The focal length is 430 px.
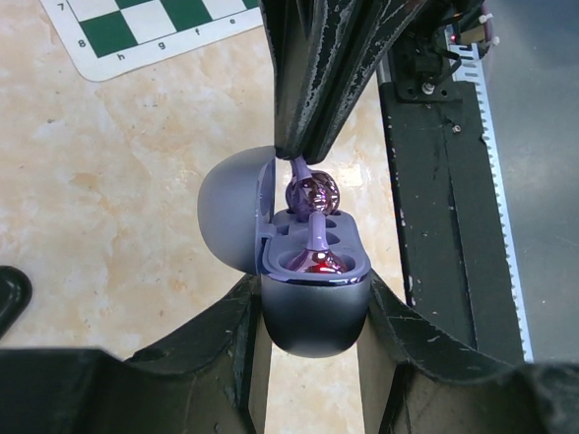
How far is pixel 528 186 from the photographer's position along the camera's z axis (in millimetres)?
459

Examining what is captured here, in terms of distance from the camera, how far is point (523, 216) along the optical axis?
0.449 m

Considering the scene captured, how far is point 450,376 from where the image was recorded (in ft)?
0.211

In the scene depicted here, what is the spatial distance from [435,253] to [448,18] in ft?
0.771

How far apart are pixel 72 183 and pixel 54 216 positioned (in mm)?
29

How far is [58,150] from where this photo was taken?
358 millimetres

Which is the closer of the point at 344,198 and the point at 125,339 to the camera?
the point at 125,339

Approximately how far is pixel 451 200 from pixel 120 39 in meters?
0.351

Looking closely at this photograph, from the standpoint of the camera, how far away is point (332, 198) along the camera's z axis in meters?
0.126

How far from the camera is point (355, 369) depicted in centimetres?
37.6

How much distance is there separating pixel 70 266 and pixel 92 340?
0.060 meters

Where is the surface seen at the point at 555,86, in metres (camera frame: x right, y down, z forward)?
(0.325, -0.160, 0.499)

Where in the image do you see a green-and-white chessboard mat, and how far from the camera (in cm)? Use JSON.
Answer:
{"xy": [155, 20], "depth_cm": 39.9}

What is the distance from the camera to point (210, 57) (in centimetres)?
40.6

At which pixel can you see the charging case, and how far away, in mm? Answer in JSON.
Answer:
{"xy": [314, 326], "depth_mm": 96}

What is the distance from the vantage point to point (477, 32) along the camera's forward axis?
0.484 meters

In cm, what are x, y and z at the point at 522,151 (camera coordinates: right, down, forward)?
(26.4, -7.5, 46.7)

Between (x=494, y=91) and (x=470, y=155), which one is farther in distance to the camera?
(x=494, y=91)

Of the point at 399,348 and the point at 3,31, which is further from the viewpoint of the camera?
the point at 3,31
